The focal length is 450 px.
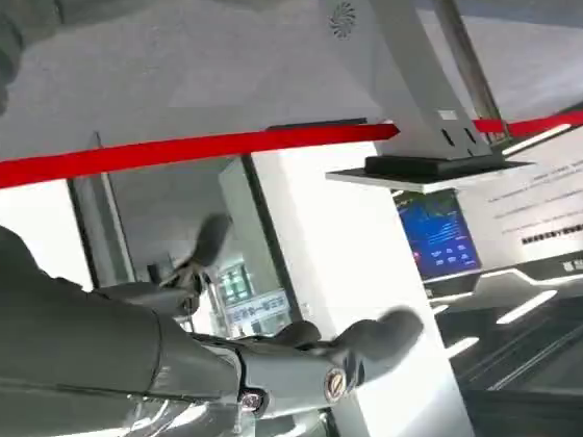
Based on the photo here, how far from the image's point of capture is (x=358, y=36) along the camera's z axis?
3.838ft

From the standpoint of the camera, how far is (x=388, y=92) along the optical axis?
1.130 m

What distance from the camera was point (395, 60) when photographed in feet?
3.541

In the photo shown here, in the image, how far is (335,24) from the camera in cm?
123.3

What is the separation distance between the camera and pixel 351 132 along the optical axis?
3.703 feet

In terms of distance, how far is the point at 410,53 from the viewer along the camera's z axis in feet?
3.586
